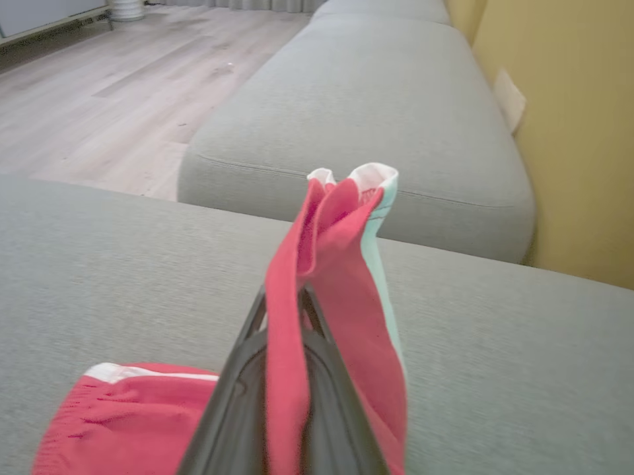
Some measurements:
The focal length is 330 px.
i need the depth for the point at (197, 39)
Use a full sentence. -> From the viewpoint of this photo, the point at (197, 39) is 91.1 inches away.
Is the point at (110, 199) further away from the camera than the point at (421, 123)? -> No
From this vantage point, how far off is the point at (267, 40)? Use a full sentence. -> The range from the camera to the point at (267, 40) is 93.3 inches.
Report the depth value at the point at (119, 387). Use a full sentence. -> The point at (119, 387) sits 5.8 inches from the camera.
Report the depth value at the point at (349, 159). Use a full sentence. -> The camera is separated from the point at (349, 159) by 19.2 inches.
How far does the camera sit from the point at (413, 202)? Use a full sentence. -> Seen from the camera, the point at (413, 202) lies at a depth of 18.4 inches.
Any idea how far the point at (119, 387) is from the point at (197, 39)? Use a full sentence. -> The straight-line distance between the point at (119, 387) and the point at (197, 39) is 107.5 inches.
